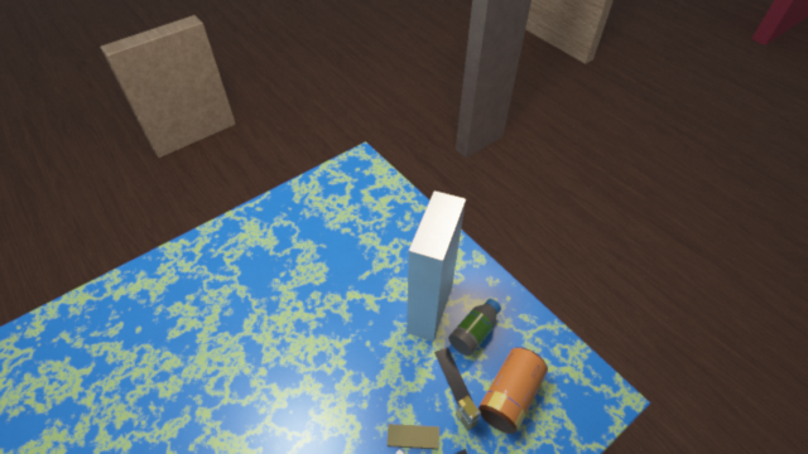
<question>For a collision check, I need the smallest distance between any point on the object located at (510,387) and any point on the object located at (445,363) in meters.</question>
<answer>0.02 m.</answer>
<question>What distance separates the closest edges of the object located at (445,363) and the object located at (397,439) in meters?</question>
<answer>0.05 m.</answer>
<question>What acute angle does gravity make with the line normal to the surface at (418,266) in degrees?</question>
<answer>90°.</answer>
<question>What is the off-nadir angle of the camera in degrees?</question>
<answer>39°.</answer>
